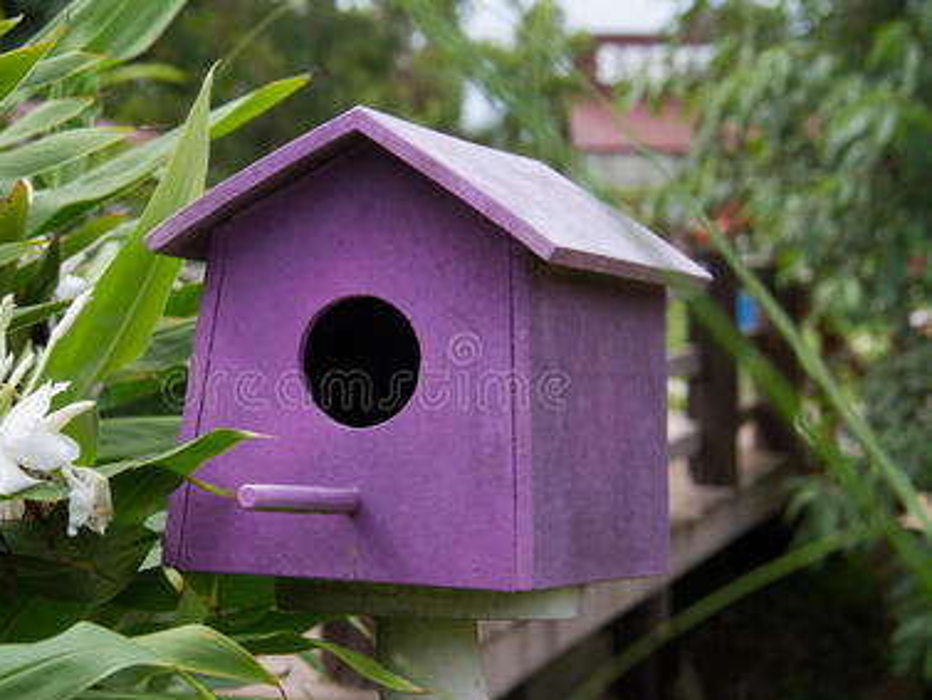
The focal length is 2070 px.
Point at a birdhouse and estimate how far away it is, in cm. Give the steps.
Location: (426, 367)
Endpoints: (149, 243), (663, 471)
Span in pixels = √((663 - 149)² + (471 - 243)²) = 562 px
Real span ≈ 25.4 cm
Distance from the camera = focal length · real span / span in pixels = 2070 · 25.4 / 562 = 93.6 cm
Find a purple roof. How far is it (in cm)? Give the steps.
Location: (463, 176)
Endpoints: (166, 221), (705, 275)
Span in pixels = √((705 - 166)² + (275 - 221)²) = 542 px
Real span ≈ 24.3 cm
Distance from the camera = focal length · real span / span in pixels = 2070 · 24.3 / 542 = 92.8 cm
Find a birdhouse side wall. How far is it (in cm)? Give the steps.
Location: (589, 426)
Endpoints: (584, 275), (597, 580)
Span in pixels = √((597 - 584)² + (580 - 275)²) = 305 px
Real span ≈ 13.9 cm
Distance from the camera = focal length · real span / span in pixels = 2070 · 13.9 / 305 = 94.3 cm
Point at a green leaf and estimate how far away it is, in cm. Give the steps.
Location: (134, 273)
Endpoints: (75, 396), (211, 72)
Span in pixels = √((211 - 75)² + (396 - 72)²) = 351 px
Real span ≈ 15.6 cm
Distance from the camera = focal length · real span / span in pixels = 2070 · 15.6 / 351 = 92.0 cm
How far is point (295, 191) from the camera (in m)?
0.965
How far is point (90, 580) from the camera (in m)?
0.884
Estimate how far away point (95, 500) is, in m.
0.818
